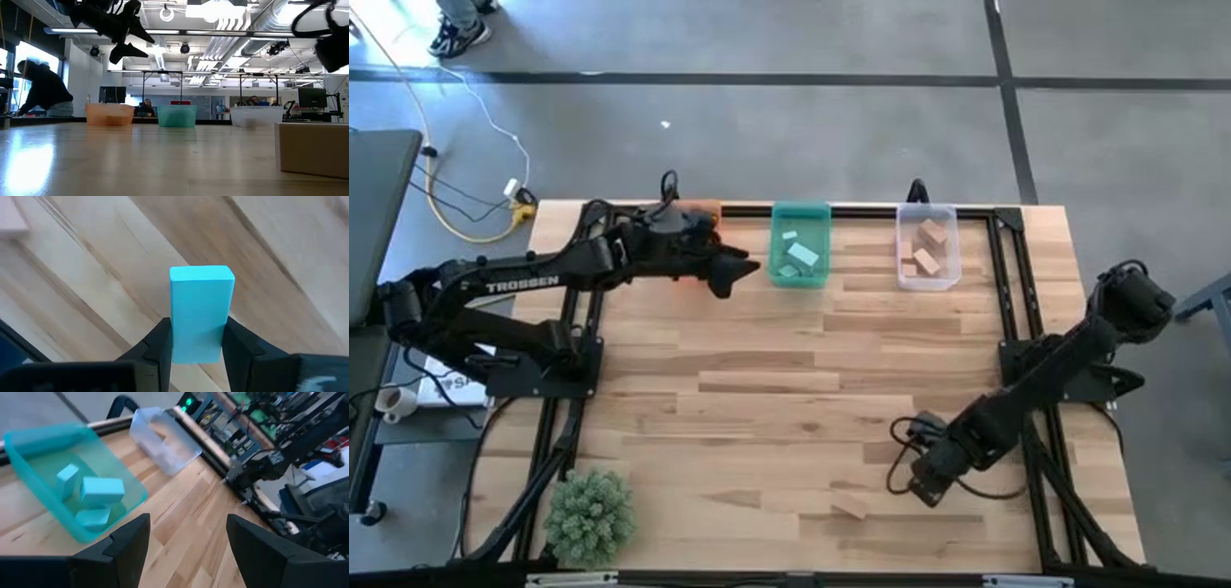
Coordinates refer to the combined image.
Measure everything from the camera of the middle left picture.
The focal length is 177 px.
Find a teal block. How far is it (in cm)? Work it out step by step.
Position in the image: (201, 313)
Opposite edges: (171, 315), (228, 313)
Size in pixels = √((228 - 171)² + (315 - 313)²) = 57 px
Actual size ≈ 2.9 cm
Depth = focal length · actual size / size in pixels = 177 · 2.9 / 57 = 9.0 cm
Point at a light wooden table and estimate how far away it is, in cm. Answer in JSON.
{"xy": [87, 267], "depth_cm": 13.7}
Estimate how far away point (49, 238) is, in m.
0.133
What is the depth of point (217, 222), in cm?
10.9
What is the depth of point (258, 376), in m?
0.060
